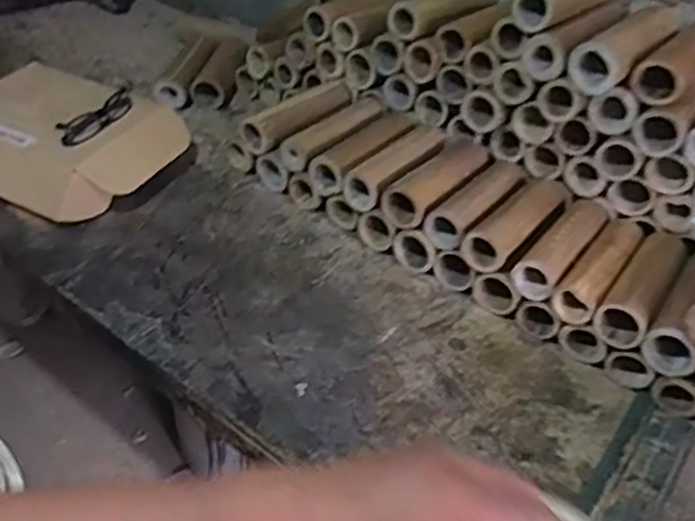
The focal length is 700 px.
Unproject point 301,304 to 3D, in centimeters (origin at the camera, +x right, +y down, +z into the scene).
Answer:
(-5.5, 5.3, 83.8)

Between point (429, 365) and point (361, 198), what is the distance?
0.244m

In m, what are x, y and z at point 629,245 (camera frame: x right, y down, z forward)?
(0.333, -0.018, 0.847)

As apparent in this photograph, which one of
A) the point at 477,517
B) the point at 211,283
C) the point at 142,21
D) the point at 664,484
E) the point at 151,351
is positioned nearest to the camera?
the point at 477,517

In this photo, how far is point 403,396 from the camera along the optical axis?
29.20 inches

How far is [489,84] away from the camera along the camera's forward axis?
0.926 metres

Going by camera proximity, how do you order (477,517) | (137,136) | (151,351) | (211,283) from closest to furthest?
(477,517) → (151,351) → (211,283) → (137,136)

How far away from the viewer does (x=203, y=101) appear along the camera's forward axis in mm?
1151

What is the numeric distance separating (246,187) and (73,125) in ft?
0.818

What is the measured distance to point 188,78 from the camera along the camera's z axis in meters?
1.162

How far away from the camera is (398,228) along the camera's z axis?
0.891 metres

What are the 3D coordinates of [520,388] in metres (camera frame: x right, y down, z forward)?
(0.188, 0.139, 0.770)

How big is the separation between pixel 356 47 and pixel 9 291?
894 mm

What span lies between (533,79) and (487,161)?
0.433ft

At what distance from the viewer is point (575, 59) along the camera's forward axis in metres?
0.813

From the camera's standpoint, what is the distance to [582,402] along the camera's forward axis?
2.510 feet

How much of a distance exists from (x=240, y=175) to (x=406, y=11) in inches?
12.87

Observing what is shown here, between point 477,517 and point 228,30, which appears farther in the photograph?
point 228,30

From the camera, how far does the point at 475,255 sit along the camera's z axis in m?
0.829

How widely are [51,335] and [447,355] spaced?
3.210 feet

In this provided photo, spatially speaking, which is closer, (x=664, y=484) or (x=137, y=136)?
(x=664, y=484)

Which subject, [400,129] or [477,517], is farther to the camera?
[400,129]

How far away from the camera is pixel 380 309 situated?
0.842m
